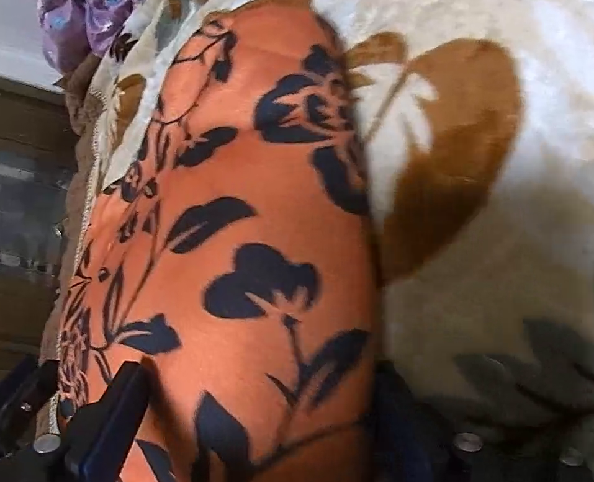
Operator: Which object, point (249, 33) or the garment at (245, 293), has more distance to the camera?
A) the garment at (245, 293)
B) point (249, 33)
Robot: B) point (249, 33)
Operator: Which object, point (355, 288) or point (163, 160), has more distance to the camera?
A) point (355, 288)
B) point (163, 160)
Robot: B) point (163, 160)
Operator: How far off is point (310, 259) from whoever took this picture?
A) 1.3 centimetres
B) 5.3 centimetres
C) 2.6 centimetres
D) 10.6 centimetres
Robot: D) 10.6 centimetres
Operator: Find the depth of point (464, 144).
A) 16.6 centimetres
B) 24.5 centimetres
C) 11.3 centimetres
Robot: C) 11.3 centimetres
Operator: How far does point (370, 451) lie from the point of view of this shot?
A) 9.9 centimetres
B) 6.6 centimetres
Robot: A) 9.9 centimetres
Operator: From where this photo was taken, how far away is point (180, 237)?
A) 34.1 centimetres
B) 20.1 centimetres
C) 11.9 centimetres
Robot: C) 11.9 centimetres
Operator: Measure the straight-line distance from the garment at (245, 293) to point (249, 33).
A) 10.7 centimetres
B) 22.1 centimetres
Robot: A) 10.7 centimetres
